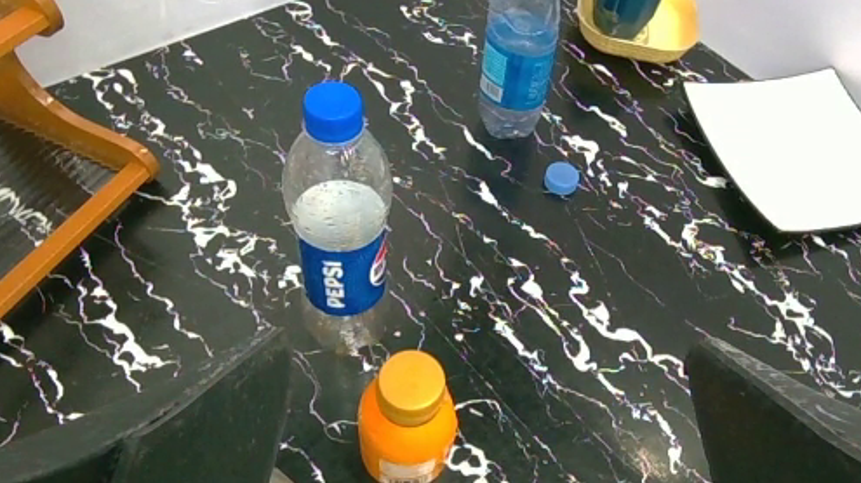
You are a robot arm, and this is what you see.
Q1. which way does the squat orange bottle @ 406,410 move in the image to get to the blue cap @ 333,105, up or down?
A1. Up.

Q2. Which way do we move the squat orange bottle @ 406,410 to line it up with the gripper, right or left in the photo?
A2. Right.

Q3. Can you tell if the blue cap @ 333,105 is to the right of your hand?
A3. No.

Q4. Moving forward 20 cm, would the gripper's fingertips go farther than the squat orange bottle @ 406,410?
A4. Yes.

